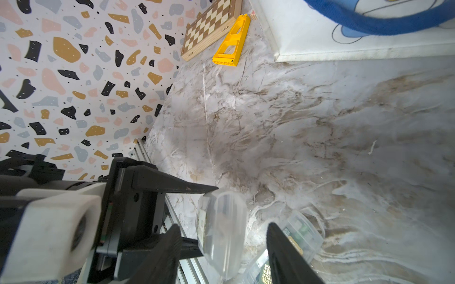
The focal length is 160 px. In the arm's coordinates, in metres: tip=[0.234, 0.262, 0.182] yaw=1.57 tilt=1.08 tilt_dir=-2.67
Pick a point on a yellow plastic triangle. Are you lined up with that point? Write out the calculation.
Yellow plastic triangle: at (236, 36)
Spot straight below the gripper: (305, 227)
Offset right in the image ≈ -0.080 m
Offset up in the image ≈ 0.405 m
Image right, in the arm's axes = (cos(yaw), sin(yaw)) = (cos(1.57), sin(1.57)) = (0.001, 1.000)
Image up, in the arm's axes = (-sin(yaw), cos(yaw)) = (-1.000, 0.001)
Move = offset right · image right + offset up · image up = -0.080 · (0.001, 1.000) + 0.405 · (-1.000, 0.001) = (-0.405, -0.080) m
Target = tip + move = (0.234, 0.262) + (-0.405, -0.080) = (-0.171, 0.182) m
Distance to move = √((-0.405)² + (-0.080)²) = 0.413 m
Lined up (within 0.02 m)? 0.413 ≥ 0.02, so no
